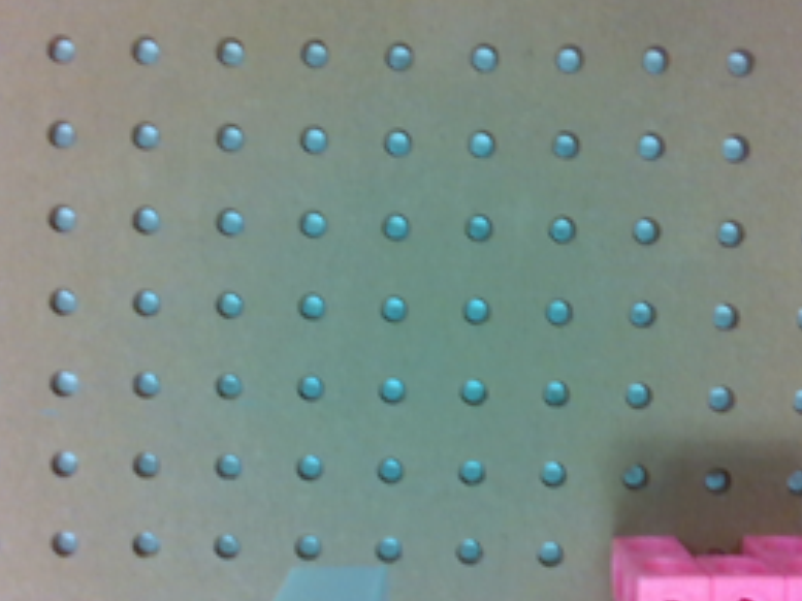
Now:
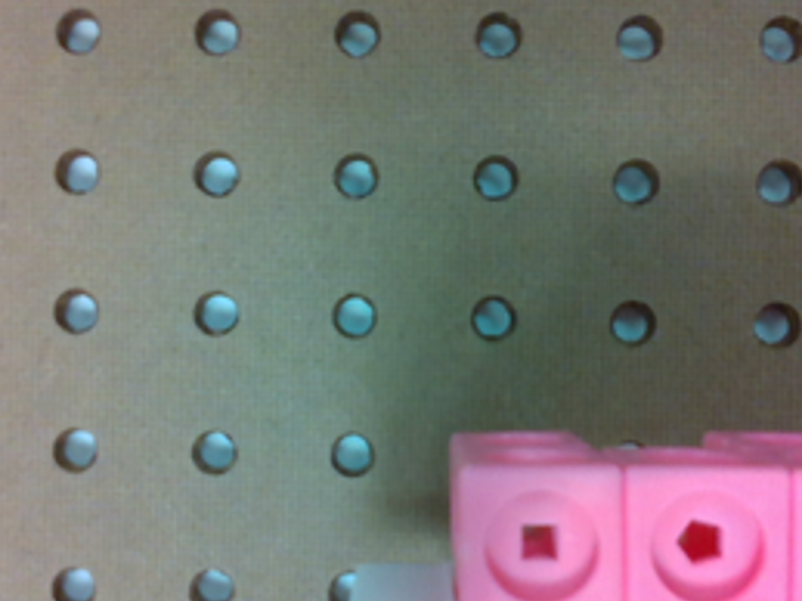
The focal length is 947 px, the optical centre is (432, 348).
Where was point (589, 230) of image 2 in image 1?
[693, 426]
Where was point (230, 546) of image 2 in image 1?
out of view
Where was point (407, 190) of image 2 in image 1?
[585, 401]
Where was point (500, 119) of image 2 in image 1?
[641, 361]
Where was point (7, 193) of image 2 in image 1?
[350, 401]
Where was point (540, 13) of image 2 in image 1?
[667, 300]
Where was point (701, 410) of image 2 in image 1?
[755, 530]
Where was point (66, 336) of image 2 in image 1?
[384, 483]
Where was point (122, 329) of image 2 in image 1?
[416, 480]
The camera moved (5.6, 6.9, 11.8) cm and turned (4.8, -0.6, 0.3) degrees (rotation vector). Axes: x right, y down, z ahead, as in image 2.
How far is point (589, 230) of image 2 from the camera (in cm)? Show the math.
In image 1: (693, 426)
Lens distortion: small
Without the rotation = (693, 426) rotated by (-4.8, 0.6, -0.3) degrees = (707, 506)
Disparity in y = 506 - 230 = 276 px
Pixels from centre = 506 - 348 = 158 px
Depth = (focal length * move down - pixels from centre * move ahead) / disparity = (947 * 6.9 - 158 * 11.8) / 276 = (6534.3 - 1864.4) / 276 = 4669.9 / 276 = 16.9 cm
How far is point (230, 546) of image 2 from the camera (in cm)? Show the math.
In image 1: out of view, so can't triangulate
Depth by eye ≈ 17.5 cm
